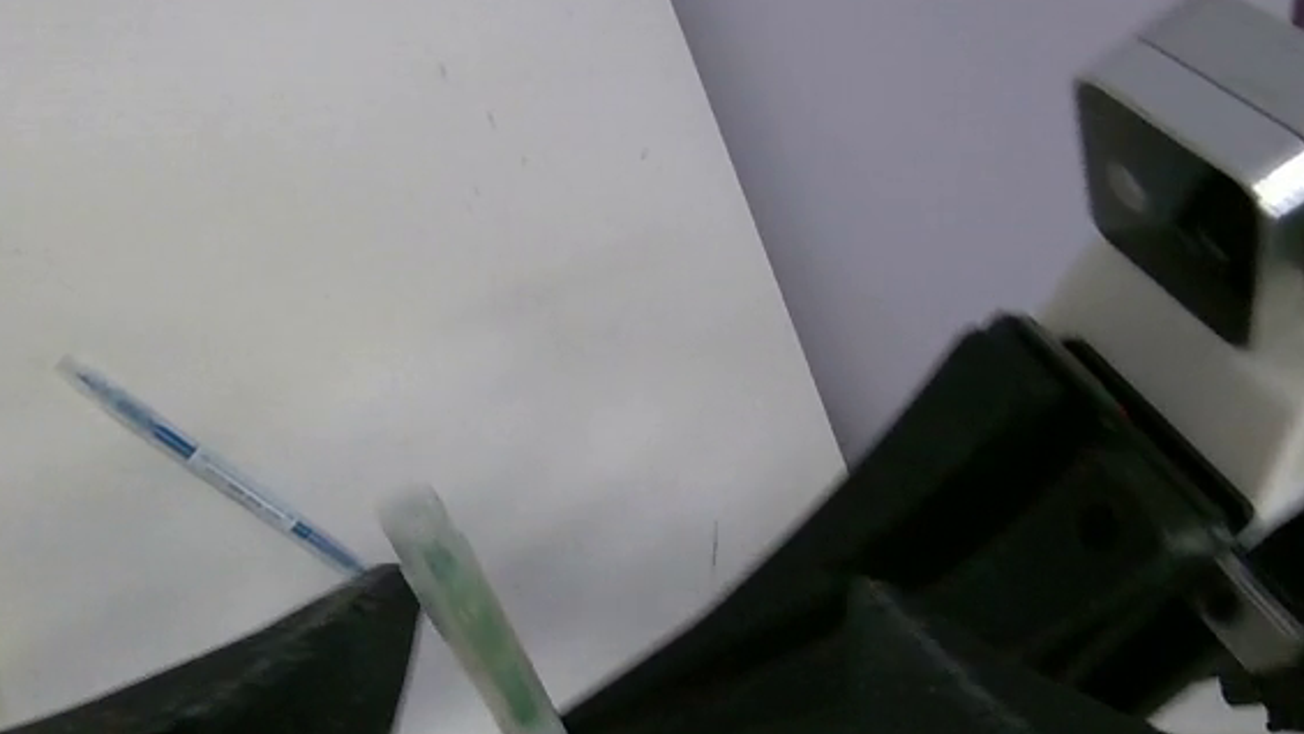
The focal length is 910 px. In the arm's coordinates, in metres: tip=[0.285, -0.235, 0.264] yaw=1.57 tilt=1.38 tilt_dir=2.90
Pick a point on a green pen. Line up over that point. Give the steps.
Green pen: at (478, 635)
Going straight down, the gripper lands at: (52, 714)
Gap right in the picture ≈ -0.026 m, ignoring height (the point only appears right of the landing spot because of the viewpoint)
Gap up in the picture ≈ -0.011 m, ignoring height (the point only appears above the landing spot because of the viewpoint)
Picture right, in the arm's axes = (cos(yaw), sin(yaw)) = (cos(1.57), sin(1.57)) = (0.001, 1.000)
Picture up, in the arm's axes = (-sin(yaw), cos(yaw)) = (-1.000, 0.001)
Move = gap right * picture right + gap up * picture up = -0.026 * (0.001, 1.000) + (-0.011) * (-1.000, 0.001) = (0.011, -0.026) m
New position = tip + move = (0.285, -0.235) + (0.011, -0.026) = (0.296, -0.261) m
Length of the move = sqrt(0.011^2 + (-0.026)^2) = 0.028 m
Lined up before moving (within 0.02 m)? 0.028 >= 0.02, so no
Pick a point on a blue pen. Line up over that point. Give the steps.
Blue pen: at (201, 465)
Going straight down, the gripper lands at: (52, 714)
Gap right in the picture ≈ 0.028 m
Gap up in the picture ≈ 0.098 m
Picture right, in the arm's axes = (cos(yaw), sin(yaw)) = (cos(1.57), sin(1.57)) = (0.001, 1.000)
Picture up, in the arm's axes = (-sin(yaw), cos(yaw)) = (-1.000, 0.001)
Move = gap right * picture right + gap up * picture up = 0.028 * (0.001, 1.000) + 0.098 * (-1.000, 0.001) = (-0.098, 0.028) m
New position = tip + move = (0.285, -0.235) + (-0.098, 0.028) = (0.187, -0.207) m
Length of the move = sqrt((-0.098)^2 + 0.028^2) = 0.102 m
Lined up before moving (within 0.02 m)? 0.102 >= 0.02, so no
